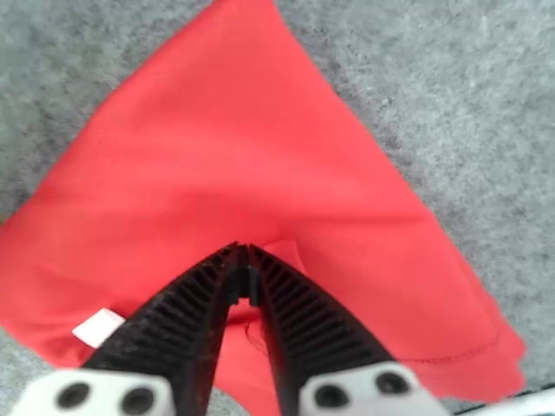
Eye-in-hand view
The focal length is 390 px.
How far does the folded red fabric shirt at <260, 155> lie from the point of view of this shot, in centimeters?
about 13.8 centimeters

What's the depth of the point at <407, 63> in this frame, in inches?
about 5.2 inches

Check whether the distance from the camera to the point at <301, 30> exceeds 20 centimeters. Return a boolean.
false

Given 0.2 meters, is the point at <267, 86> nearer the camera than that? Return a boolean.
true

